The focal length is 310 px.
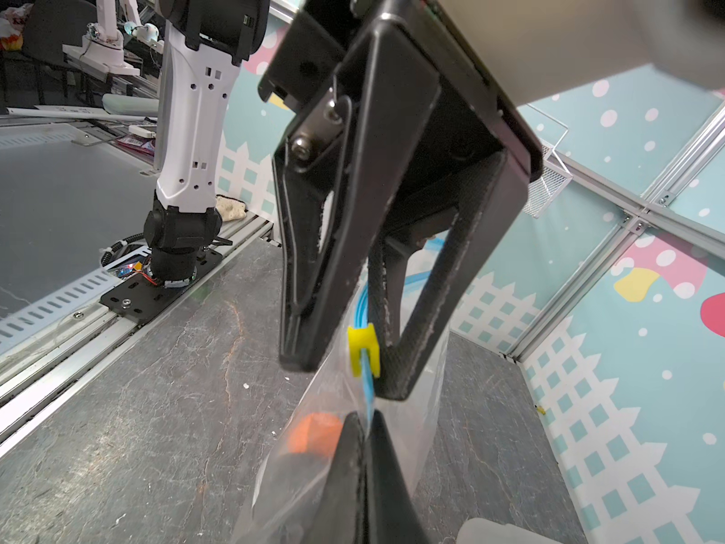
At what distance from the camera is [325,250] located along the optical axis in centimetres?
8.3

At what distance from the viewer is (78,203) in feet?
1.793

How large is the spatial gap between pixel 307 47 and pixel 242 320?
1.561 feet

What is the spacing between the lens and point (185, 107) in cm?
33.3

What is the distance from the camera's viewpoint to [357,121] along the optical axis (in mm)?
76

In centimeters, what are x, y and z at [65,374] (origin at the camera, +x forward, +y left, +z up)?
(34.8, 33.3, -10.7)

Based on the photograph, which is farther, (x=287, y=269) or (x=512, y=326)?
(x=512, y=326)

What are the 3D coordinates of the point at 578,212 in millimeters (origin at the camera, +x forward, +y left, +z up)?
(662, -477, 123)

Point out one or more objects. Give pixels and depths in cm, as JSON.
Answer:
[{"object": "zipper", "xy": [369, 391], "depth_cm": 9.1}]

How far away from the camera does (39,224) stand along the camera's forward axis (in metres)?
0.479

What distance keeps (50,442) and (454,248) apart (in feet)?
1.381

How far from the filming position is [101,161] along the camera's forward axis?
2.203 ft

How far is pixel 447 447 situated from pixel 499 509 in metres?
0.096

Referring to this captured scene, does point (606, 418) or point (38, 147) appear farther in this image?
point (38, 147)

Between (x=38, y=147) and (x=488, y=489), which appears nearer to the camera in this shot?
(x=488, y=489)

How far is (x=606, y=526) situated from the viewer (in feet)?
1.610

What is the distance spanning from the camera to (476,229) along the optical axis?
0.092 m

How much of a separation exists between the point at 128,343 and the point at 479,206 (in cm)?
47.2
